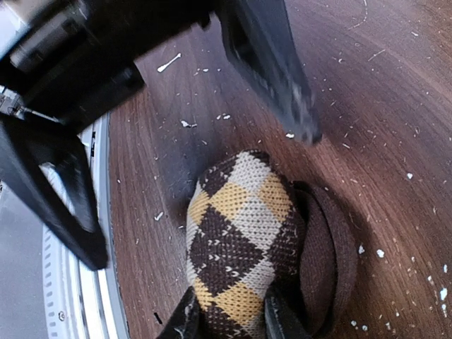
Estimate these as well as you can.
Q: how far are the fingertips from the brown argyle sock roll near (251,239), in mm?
33
